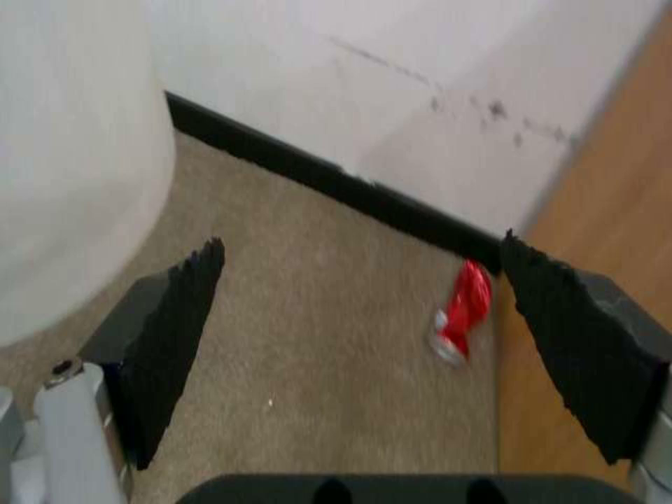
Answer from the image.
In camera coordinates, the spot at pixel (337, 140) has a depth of 540 millimetres.
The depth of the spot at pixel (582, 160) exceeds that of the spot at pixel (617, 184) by 70 millimetres.
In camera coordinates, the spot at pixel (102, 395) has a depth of 66 millimetres.
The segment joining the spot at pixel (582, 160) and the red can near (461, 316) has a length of 203 millimetres.
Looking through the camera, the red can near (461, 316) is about 470 millimetres away.
